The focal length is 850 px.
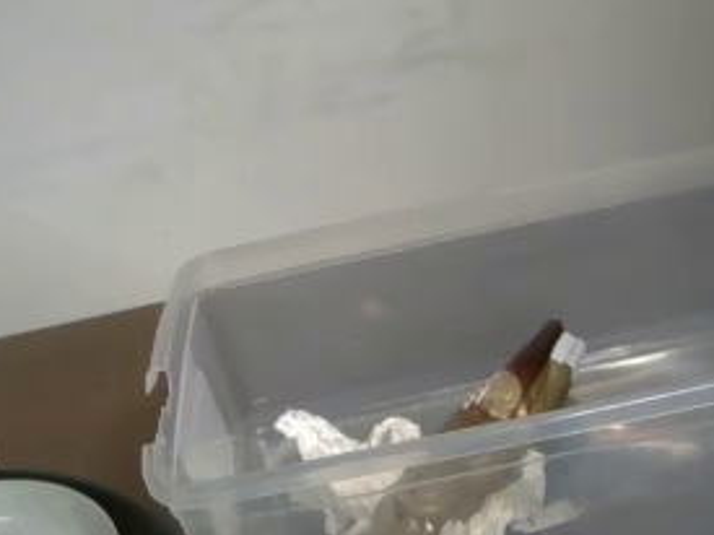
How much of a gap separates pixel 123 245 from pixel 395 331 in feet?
0.880

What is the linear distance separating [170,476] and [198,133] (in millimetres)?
376

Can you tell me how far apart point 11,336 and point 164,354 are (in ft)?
1.150

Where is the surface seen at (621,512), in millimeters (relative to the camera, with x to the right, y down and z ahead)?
(82, 76, 260)

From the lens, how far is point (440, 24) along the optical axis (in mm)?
582

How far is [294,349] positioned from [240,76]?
0.236 meters

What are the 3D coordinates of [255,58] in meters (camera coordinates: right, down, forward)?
(-0.069, -0.138, 0.572)

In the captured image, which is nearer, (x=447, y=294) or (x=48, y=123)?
(x=447, y=294)

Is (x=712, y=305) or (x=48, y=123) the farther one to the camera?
(x=48, y=123)

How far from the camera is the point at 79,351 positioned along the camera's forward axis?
576 millimetres

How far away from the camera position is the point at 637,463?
25.2 cm

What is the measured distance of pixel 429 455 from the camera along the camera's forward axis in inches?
9.31

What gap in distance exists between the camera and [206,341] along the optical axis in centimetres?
37.6

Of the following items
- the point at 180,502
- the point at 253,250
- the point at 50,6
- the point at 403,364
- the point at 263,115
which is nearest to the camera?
the point at 180,502

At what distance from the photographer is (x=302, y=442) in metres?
0.331

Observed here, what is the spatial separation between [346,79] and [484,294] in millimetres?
224

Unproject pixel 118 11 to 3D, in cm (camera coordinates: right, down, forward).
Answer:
(-15.4, -16.3, 54.8)

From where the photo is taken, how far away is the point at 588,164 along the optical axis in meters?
0.638

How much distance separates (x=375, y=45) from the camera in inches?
22.88

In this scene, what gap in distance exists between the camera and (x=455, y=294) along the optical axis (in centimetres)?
42.5

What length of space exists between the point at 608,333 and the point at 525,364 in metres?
0.084

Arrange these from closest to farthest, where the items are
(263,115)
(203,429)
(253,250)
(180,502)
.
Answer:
1. (180,502)
2. (203,429)
3. (253,250)
4. (263,115)

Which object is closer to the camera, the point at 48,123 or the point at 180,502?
the point at 180,502
